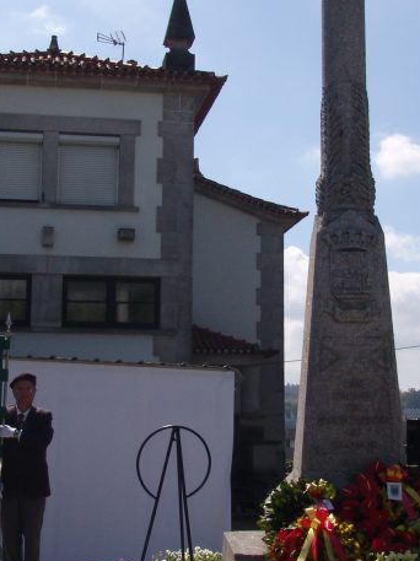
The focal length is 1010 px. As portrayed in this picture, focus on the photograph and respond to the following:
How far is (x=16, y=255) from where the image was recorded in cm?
1926

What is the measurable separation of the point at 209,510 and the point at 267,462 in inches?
384

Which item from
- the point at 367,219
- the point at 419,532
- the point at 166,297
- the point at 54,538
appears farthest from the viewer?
the point at 166,297

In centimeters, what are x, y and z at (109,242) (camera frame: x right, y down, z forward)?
(-191, -73, 1943)

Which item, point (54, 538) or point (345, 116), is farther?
point (54, 538)

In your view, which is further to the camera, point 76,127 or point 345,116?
point 76,127

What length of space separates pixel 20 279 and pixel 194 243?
4632 mm

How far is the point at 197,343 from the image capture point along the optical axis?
66.0 feet

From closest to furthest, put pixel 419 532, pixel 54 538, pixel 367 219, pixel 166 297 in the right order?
pixel 419 532 < pixel 367 219 < pixel 54 538 < pixel 166 297

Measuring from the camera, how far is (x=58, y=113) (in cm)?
1970

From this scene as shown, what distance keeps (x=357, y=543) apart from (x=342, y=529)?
16 centimetres

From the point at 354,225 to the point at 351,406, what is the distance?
1589mm

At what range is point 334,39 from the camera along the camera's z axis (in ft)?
30.0

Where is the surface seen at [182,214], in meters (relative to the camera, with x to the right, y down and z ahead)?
(-0.53, -1.29, 19.64)

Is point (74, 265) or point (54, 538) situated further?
point (74, 265)

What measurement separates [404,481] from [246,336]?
1445 cm

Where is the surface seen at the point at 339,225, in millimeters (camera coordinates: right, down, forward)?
(1144, -488, 8840)

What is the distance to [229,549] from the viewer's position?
27.2 feet

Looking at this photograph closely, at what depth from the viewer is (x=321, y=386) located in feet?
28.6

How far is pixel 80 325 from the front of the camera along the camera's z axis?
19.1m

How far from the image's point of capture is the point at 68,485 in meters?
11.7

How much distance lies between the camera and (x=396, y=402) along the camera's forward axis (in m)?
8.78

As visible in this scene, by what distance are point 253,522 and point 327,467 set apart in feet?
29.3
